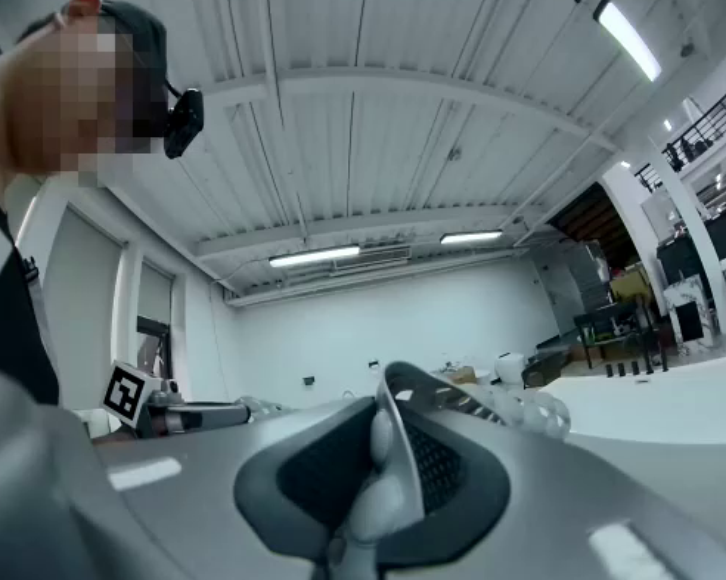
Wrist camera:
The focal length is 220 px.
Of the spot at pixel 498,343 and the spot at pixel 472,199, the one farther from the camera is the spot at pixel 498,343.
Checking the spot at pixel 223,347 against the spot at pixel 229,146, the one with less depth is the spot at pixel 229,146.
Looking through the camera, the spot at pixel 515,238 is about 3.94 metres away.
